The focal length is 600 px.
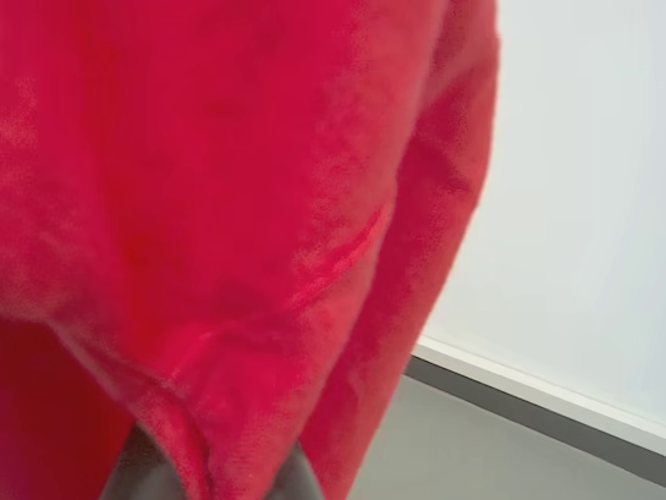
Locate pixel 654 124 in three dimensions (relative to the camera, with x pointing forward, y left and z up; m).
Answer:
(0.502, -0.239, 0.093)

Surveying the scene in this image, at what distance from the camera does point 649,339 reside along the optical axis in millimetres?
574

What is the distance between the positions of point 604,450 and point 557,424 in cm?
5.0

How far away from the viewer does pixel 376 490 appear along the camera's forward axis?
644mm

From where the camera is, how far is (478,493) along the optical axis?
63.8 centimetres

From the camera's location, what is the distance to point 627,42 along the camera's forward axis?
0.490 metres

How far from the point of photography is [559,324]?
0.624m

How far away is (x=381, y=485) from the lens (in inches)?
25.55

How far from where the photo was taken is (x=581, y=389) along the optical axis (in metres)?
0.642

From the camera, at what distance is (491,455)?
679 millimetres

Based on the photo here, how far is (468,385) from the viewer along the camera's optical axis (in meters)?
0.724

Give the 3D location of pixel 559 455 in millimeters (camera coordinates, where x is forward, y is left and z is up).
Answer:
(673, -247, -227)

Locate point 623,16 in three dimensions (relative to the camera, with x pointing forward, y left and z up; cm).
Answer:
(48.5, -20.7, 16.7)
